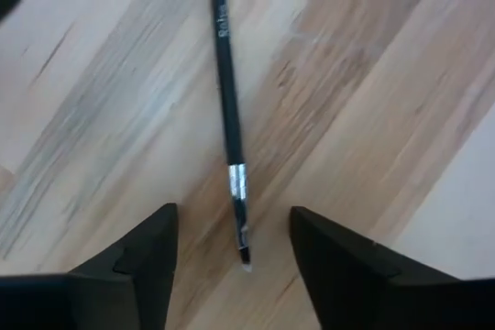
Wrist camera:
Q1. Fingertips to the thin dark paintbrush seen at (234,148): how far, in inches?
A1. about 1.2 in

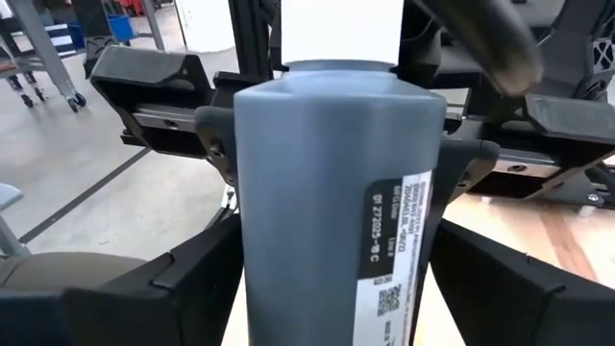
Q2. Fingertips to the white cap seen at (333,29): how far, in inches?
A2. about 2.5 in

